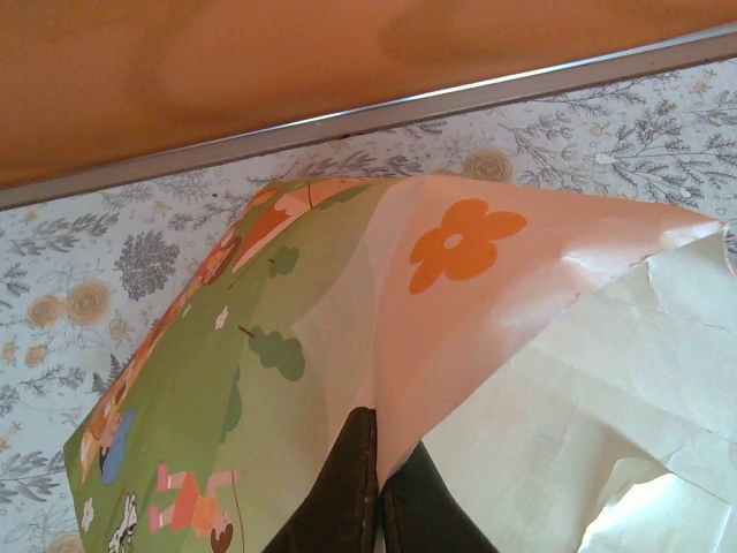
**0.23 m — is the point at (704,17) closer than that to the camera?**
No.

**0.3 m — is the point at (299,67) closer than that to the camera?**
No.

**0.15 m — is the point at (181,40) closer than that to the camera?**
No.

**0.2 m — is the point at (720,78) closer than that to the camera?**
No.

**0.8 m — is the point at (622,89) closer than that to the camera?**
Yes.

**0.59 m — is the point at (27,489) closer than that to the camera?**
Yes.

